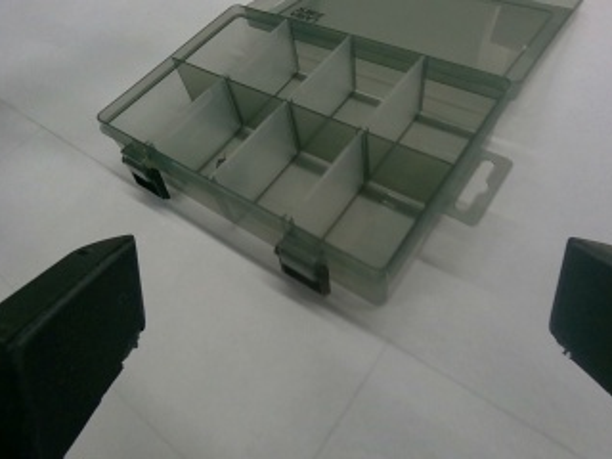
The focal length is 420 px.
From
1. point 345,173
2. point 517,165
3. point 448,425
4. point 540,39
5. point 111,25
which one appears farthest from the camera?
point 111,25

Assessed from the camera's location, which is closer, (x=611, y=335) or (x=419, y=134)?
(x=611, y=335)

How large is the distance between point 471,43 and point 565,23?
6.5 cm

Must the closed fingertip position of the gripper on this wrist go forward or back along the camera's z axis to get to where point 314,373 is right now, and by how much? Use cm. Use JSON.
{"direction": "forward", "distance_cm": 7.7}

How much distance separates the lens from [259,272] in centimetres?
22.2

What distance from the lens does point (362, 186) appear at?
9.25 inches

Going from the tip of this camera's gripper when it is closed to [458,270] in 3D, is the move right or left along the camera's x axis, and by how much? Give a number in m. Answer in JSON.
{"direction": "right", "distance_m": 0.066}

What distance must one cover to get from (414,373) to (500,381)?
1.40 inches

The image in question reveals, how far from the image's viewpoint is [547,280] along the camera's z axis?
0.195 m

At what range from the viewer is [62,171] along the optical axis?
0.289m

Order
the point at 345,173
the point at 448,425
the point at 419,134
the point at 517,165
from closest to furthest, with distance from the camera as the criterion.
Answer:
the point at 448,425 < the point at 345,173 < the point at 517,165 < the point at 419,134

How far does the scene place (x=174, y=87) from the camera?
0.279 metres

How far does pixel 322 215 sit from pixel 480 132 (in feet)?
0.276

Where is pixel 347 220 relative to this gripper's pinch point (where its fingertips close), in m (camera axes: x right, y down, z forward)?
(0.013, -0.011, 0.115)

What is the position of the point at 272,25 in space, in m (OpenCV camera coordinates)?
(-0.023, -0.140, 0.285)

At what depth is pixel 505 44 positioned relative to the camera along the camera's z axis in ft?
0.942

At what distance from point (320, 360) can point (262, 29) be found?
22.9 centimetres

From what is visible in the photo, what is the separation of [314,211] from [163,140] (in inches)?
3.85

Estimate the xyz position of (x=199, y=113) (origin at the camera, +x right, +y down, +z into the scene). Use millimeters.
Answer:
(-62, -68, 244)

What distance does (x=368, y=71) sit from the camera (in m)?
0.289

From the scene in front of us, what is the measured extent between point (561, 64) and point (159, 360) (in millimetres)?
301

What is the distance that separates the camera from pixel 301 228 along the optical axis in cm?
17.8

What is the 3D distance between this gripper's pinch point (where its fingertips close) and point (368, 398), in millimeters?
97

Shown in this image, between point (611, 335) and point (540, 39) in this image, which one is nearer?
point (611, 335)

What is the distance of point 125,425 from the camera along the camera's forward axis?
19.0cm

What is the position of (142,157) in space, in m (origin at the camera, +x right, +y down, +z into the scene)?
(-0.090, -0.040, 0.230)

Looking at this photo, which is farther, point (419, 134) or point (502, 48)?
point (502, 48)
